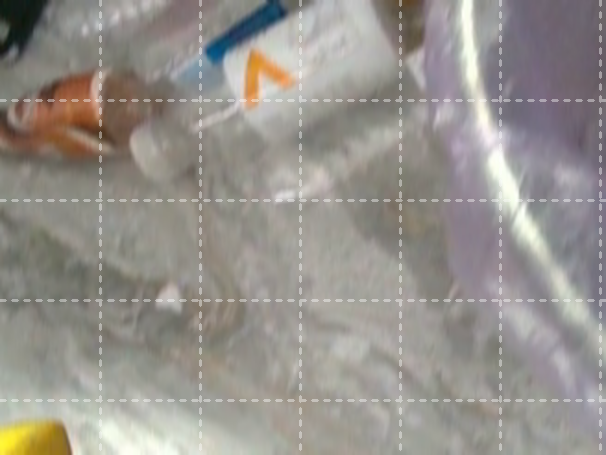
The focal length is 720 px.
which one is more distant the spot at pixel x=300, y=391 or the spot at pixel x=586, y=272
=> The spot at pixel x=300, y=391
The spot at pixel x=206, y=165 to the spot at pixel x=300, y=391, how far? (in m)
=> 0.173 meters
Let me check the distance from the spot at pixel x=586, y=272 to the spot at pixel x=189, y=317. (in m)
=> 0.381 meters
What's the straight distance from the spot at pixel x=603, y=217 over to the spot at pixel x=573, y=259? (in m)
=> 0.014 meters
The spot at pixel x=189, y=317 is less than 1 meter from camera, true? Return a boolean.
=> True
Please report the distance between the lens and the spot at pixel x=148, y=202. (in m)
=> 0.524 meters
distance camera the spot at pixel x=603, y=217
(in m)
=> 0.138 meters
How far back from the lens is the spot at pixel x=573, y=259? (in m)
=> 0.130 meters
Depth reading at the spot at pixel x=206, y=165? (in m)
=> 0.514 meters
